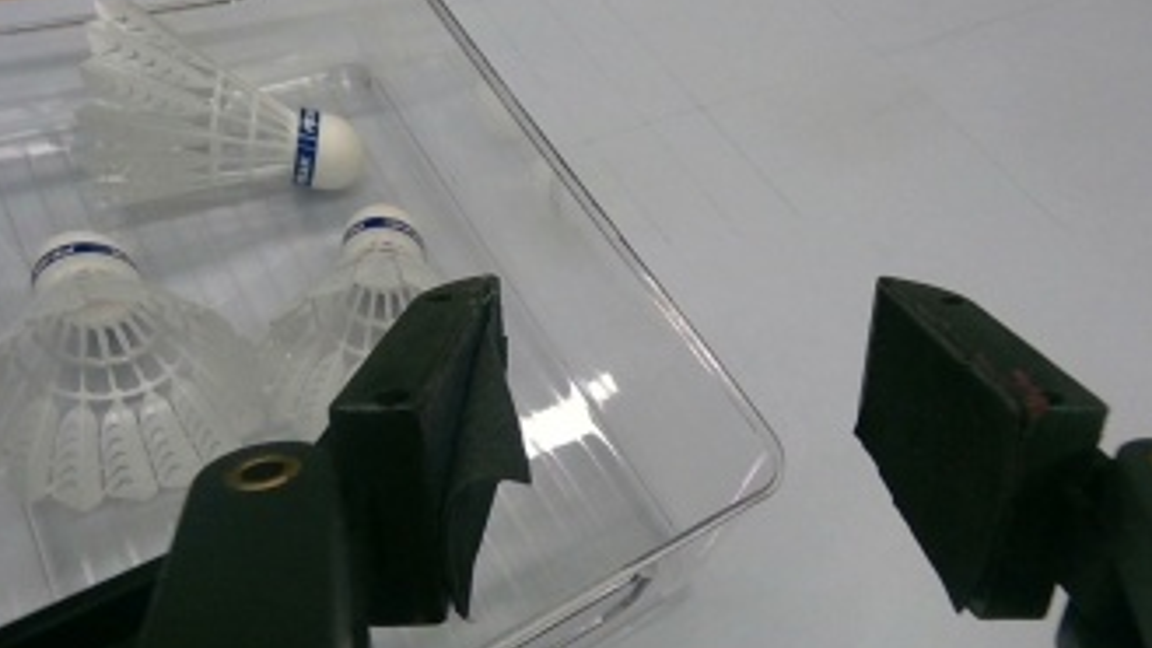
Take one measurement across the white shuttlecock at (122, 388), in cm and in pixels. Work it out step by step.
Physical span: about 6.0 cm
Opposite edges: (60, 500), (173, 299)
Apparent span = sqrt((173 - 60)^2 + (500 - 299)^2) = 231 px
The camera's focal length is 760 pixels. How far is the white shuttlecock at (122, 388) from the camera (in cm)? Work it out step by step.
Distance from the camera = focal length * physical span / apparent span = 760 * 6.0 / 231 = 19.7 cm
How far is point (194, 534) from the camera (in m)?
0.067
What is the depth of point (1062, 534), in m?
0.082
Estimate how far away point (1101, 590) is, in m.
0.074
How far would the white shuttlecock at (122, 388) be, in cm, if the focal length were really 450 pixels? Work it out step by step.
Distance from the camera = focal length * physical span / apparent span = 450 * 6.0 / 231 = 11.7 cm
